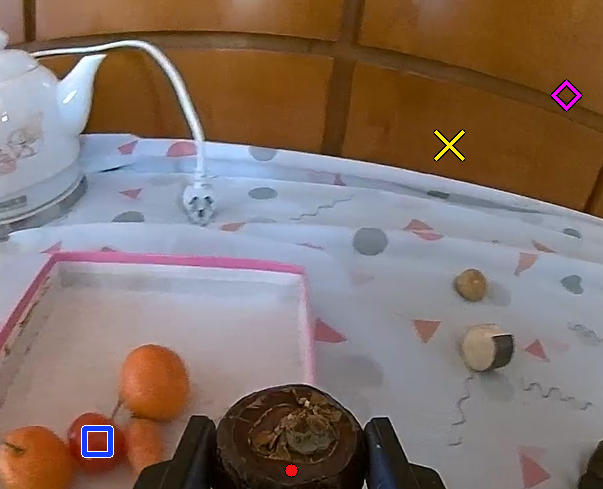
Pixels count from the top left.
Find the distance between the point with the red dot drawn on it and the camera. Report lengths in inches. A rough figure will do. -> 4in
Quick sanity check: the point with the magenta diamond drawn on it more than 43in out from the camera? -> no
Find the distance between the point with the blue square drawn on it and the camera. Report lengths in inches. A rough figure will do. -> 7in
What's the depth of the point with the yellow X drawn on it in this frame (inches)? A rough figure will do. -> 20in
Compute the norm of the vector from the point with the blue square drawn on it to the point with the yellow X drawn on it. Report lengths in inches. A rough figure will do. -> 19in
